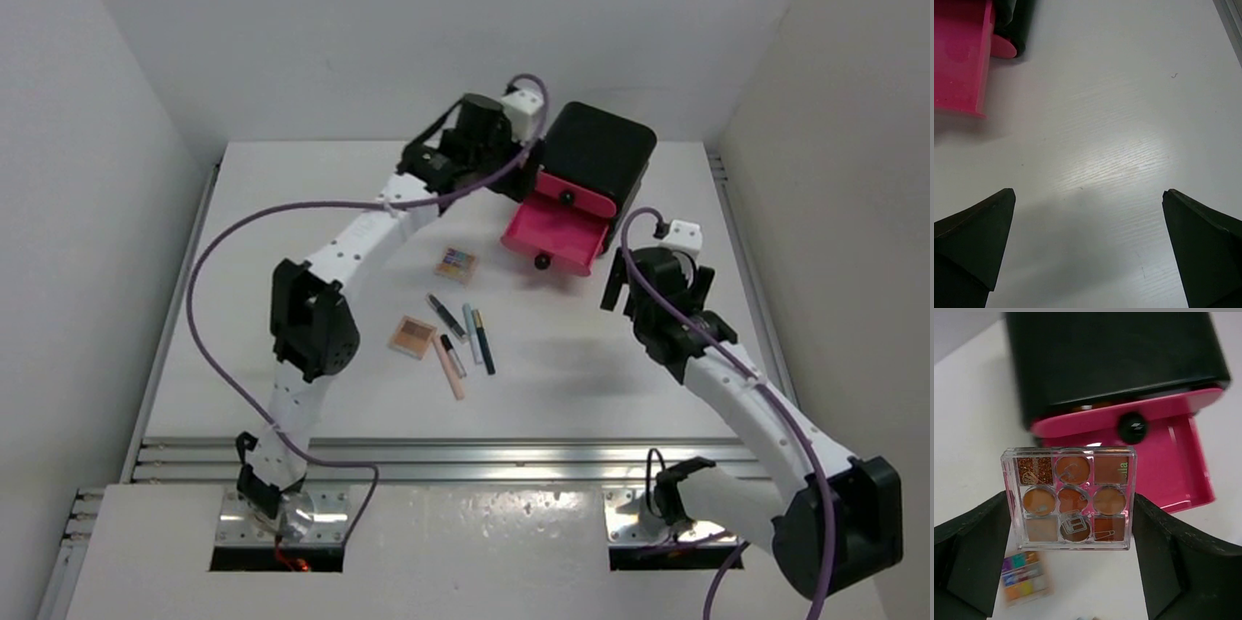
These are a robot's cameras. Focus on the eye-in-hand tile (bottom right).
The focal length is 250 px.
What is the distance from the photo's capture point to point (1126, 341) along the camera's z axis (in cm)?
21.4

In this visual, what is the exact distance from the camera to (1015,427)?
1.259ft

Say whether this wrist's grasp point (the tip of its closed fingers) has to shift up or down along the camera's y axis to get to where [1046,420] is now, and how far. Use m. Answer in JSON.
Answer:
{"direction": "up", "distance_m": 0.057}

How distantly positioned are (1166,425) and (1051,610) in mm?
289

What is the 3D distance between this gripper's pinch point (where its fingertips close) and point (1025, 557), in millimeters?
240

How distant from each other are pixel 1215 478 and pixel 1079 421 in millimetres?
259

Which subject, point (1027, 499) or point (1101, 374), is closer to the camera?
point (1027, 499)

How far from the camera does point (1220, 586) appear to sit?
0.181ft

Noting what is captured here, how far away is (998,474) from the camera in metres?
0.370

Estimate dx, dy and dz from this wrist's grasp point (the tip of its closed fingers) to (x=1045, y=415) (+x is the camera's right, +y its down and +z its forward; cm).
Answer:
(-2.6, -6.1, 6.1)

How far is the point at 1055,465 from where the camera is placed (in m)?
0.123

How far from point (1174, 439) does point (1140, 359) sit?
13.4 centimetres

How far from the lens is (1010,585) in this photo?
342 millimetres

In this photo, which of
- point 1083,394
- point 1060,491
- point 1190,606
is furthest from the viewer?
point 1083,394

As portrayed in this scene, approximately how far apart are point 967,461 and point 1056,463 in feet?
0.982

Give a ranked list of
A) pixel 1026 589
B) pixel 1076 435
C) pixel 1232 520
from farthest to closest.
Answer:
pixel 1232 520 → pixel 1026 589 → pixel 1076 435

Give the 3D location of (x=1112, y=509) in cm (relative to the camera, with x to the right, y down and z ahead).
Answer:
(1.3, 2.2, 13.1)

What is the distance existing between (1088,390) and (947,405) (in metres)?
0.287

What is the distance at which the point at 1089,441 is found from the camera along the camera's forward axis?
0.300 metres

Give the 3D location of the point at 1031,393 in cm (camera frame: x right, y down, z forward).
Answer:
(-4.8, -6.2, 21.2)

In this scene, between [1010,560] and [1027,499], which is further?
[1010,560]

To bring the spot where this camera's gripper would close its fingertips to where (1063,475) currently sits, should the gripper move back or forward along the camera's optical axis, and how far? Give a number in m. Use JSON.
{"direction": "back", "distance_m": 0.025}

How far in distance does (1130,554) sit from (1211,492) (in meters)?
0.142

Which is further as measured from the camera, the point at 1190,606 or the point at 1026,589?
the point at 1026,589

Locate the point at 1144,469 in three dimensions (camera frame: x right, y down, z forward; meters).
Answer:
(0.069, 0.004, 0.310)

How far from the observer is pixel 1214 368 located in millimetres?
214

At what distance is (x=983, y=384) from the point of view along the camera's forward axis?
1.292ft
